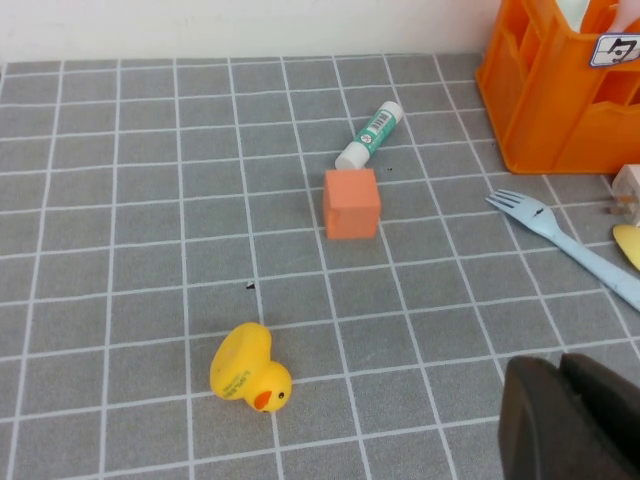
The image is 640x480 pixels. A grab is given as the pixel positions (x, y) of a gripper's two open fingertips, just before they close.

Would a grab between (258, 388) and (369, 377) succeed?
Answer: No

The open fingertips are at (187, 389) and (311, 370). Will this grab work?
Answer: Yes

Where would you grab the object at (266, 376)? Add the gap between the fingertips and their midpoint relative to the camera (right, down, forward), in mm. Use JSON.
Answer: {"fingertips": [[194, 380], [305, 369]], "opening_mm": 68, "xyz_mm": [-40, 78, 371]}

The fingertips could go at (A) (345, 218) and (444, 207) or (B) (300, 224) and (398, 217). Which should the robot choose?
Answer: B

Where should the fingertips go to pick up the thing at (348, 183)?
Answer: [[310, 214], [386, 212]]

